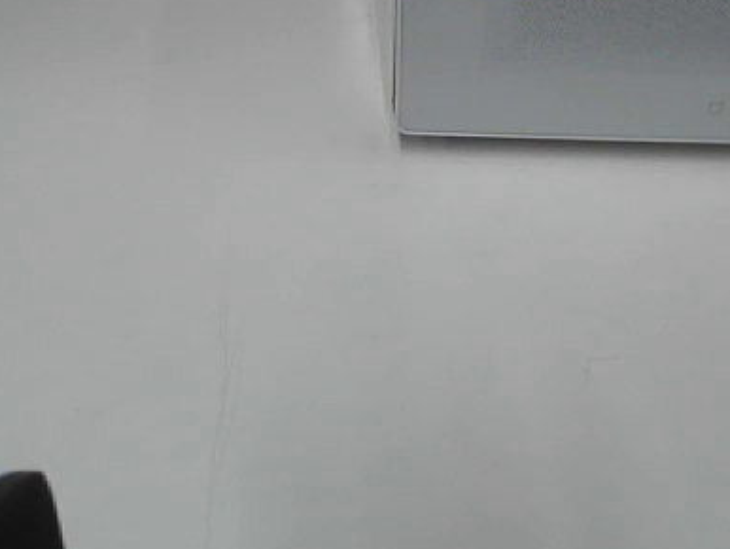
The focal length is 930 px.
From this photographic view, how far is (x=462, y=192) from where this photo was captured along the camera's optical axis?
1.681 feet

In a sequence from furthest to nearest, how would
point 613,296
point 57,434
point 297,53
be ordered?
point 297,53, point 613,296, point 57,434

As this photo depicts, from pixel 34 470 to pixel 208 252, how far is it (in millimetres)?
137

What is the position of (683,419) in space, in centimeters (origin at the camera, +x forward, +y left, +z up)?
(41.4, -14.5, -6.6)

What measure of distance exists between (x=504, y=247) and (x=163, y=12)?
11.56 inches

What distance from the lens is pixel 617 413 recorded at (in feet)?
1.372

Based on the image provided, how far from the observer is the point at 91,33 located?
61.4cm

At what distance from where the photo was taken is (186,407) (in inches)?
16.86

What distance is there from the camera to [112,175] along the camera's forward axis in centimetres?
52.8

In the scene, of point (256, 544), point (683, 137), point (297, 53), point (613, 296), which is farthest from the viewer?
point (297, 53)

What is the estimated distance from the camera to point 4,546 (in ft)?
0.354

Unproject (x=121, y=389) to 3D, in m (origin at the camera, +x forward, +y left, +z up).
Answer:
(0.435, 0.110, -0.052)

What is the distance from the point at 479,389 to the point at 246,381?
0.108 meters

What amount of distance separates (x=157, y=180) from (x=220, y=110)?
0.213 ft

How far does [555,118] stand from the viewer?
517 millimetres

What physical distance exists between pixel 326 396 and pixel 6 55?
0.324m

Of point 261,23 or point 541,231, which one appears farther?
point 261,23

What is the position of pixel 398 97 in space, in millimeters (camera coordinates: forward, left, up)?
(507, -18, 96)

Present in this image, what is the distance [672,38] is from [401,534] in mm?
288

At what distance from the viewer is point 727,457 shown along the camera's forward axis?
1.316 feet

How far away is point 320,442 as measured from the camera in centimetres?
41.4

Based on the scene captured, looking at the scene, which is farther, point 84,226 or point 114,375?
point 84,226

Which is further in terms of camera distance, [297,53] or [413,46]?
[297,53]
